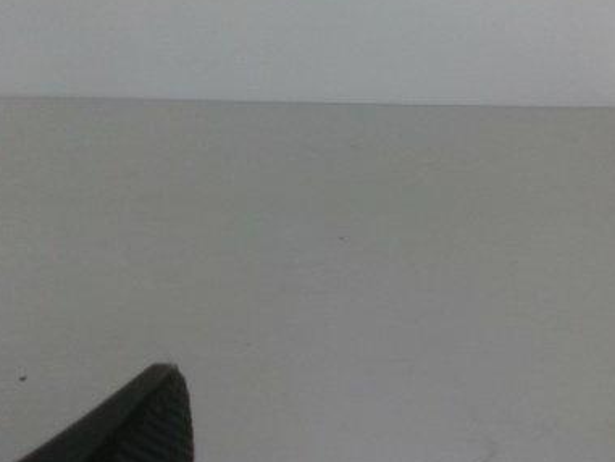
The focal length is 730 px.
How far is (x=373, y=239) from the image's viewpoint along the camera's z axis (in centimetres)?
44.8

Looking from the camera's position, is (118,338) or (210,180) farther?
(210,180)

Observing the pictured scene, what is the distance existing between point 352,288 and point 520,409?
11.9cm

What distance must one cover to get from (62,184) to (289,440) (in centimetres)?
28.0

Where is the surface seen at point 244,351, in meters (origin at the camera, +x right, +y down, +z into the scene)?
(-0.031, 0.059, 0.367)

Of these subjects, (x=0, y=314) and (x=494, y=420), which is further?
(x=0, y=314)

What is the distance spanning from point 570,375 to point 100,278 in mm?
257

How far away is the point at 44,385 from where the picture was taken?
0.353 meters

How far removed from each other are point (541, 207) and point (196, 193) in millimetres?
233

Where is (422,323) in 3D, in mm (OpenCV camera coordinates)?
(60, 49, 379)

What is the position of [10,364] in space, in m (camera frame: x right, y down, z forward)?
(-0.140, 0.063, 0.366)

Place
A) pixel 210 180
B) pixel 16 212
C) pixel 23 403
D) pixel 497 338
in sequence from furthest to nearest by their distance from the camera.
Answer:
pixel 210 180 > pixel 16 212 > pixel 497 338 > pixel 23 403

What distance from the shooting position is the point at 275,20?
1.971 feet

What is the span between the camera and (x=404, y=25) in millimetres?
593

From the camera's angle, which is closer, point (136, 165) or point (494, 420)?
point (494, 420)

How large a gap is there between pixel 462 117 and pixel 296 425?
359mm

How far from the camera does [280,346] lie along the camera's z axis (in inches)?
14.51

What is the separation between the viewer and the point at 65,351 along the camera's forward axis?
37.2 cm

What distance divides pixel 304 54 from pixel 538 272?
296mm

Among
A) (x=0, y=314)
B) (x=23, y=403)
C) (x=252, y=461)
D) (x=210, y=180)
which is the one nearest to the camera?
(x=252, y=461)

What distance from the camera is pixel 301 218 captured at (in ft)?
1.549

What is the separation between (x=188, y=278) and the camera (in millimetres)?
420

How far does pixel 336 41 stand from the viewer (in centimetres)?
60.5
